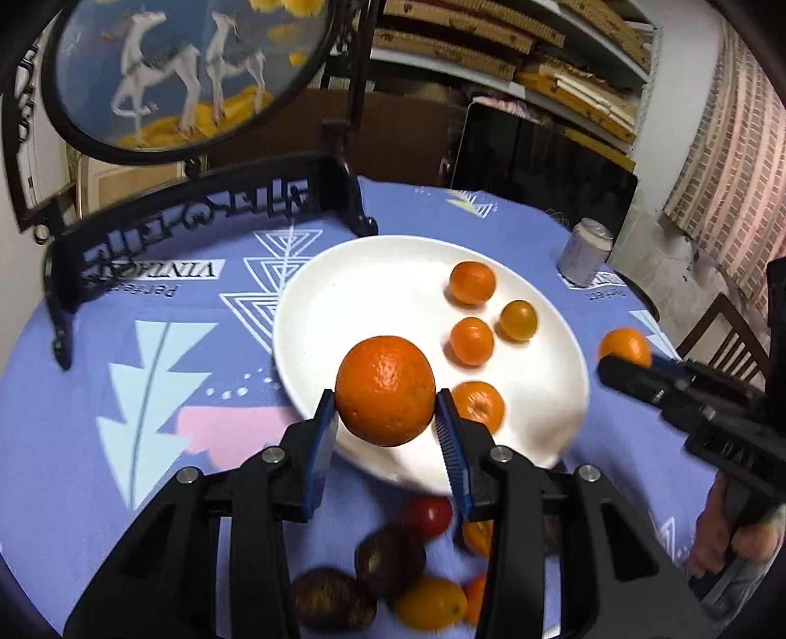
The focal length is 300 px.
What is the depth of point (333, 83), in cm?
78.3
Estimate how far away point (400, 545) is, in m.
0.115
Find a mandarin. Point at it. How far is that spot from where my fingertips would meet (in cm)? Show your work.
Where the fingertips would meet: pixel (388, 399), depth ~ 13.1 cm
Mandarin: pixel (473, 282), depth ~ 26.8 cm
Forward = object depth - fingertip depth = 26.8 - 13.1 = 13.7 cm
Right of the fingertips ~ 7.7 cm
Down from the fingertips ~ -6.9 cm
Total distance = sqrt(forward**2 + right**2 + down**2) = sqrt(13.7**2 + 7.7**2 + (-6.9)**2) = 17.2 cm
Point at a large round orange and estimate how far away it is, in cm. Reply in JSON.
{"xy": [386, 389], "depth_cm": 10.4}
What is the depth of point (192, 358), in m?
0.199
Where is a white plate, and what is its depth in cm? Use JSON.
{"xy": [383, 285], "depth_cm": 28.7}
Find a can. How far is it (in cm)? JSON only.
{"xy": [590, 243], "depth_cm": 33.9}
